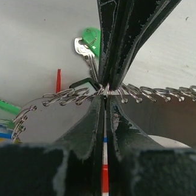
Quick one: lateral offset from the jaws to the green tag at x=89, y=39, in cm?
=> 1.7 centimetres to the left
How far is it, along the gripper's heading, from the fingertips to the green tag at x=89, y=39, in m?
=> 0.098 metres
